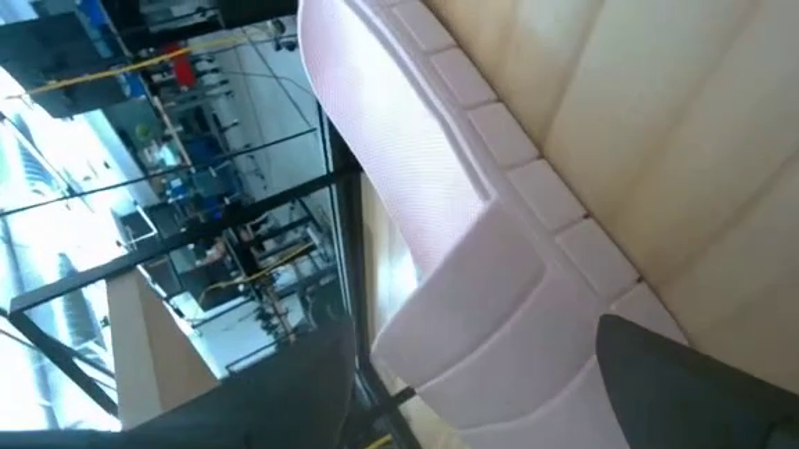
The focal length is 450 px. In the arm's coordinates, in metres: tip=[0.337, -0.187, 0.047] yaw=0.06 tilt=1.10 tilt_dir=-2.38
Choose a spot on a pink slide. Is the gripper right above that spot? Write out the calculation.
Pink slide: pixel (486, 341)
Spot straight below the gripper: (581, 267)
Gap right in the picture ≈ -0.003 m
Gap up in the picture ≈ -0.024 m
Picture right, in the arm's axes = (cos(yaw), sin(yaw)) = (cos(0.06), sin(0.06)) = (0.998, 0.060)
Picture up, in the arm's axes = (-sin(yaw), cos(yaw)) = (-0.060, 0.998)
Move = gap right · picture right + gap up · picture up = -0.003 · (0.998, 0.060) + (-0.024) · (-0.060, 0.998) = (-0.002, -0.024) m
New position = tip + move = (0.337, -0.187) + (-0.002, -0.024) = (0.335, -0.211) m
Length of the move = √((-0.002)² + (-0.024)²) = 0.024 m
Lined up (within 0.02 m)? 0.024 ≥ 0.02, so no
